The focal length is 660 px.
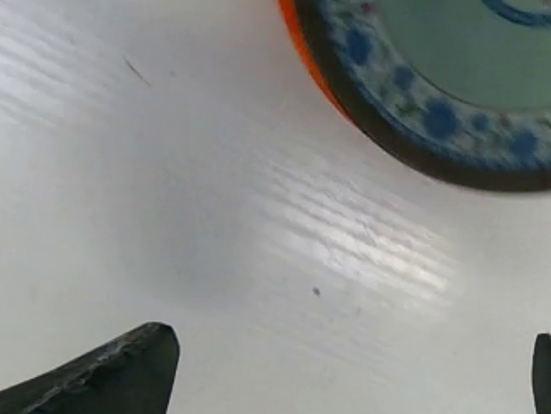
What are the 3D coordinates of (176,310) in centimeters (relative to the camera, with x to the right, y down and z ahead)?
(-3.6, 3.9, 24.9)

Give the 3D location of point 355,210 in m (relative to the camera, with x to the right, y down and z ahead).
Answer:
(0.029, 0.001, 0.232)

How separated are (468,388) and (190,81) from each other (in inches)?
7.30

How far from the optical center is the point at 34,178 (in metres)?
0.216

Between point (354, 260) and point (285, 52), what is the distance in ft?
0.269

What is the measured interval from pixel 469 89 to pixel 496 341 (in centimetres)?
12.8

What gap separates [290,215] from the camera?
0.759ft

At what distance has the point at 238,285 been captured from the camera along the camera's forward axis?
0.246m

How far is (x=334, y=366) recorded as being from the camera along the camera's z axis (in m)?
0.273

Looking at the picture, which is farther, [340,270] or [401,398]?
[401,398]

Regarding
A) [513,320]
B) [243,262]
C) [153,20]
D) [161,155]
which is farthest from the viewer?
[513,320]

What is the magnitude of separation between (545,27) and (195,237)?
131 millimetres

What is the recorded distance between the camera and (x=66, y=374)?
116mm

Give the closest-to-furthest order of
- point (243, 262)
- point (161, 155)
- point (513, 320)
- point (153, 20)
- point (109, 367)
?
point (109, 367), point (153, 20), point (161, 155), point (243, 262), point (513, 320)

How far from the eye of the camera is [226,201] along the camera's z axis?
226mm

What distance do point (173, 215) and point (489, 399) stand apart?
0.572 feet

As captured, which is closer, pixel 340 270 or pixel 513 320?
pixel 340 270

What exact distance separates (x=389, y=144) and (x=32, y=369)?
16.2cm

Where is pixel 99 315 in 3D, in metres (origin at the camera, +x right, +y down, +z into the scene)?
(-0.063, 0.040, 0.247)

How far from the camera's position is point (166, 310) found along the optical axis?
0.249m

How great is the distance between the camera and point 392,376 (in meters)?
0.280

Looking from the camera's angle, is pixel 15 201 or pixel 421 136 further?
pixel 15 201

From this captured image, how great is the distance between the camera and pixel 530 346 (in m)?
0.278
